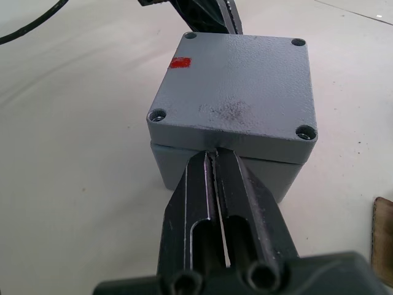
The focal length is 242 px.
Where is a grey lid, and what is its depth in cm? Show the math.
Position in the image: (237, 92)
Edge pixels: (161, 83), (313, 104)
Span in pixels = sqrt((313 - 161)^2 + (104 - 83)^2) = 153 px
Physical span: about 6.7 cm
Distance = focal length * physical span / span in pixels = 242 * 6.7 / 153 = 10.6 cm
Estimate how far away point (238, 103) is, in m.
0.102
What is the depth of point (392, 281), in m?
0.109
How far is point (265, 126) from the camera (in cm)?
9.3
